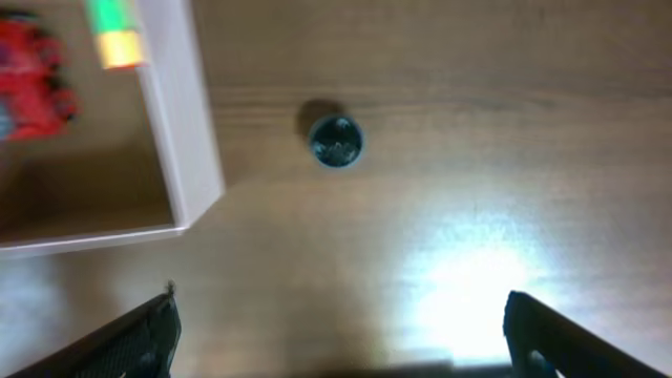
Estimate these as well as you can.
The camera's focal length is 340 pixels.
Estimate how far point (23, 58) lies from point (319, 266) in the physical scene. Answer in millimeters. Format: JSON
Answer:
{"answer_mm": 316}
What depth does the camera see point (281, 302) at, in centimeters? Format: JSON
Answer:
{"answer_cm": 38.0}
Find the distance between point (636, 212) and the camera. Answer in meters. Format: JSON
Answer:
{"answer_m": 0.366}
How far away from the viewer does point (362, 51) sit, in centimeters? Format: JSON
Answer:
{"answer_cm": 31.5}
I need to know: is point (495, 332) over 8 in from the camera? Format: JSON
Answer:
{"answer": true}
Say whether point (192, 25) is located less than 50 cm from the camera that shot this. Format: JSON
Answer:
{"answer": true}
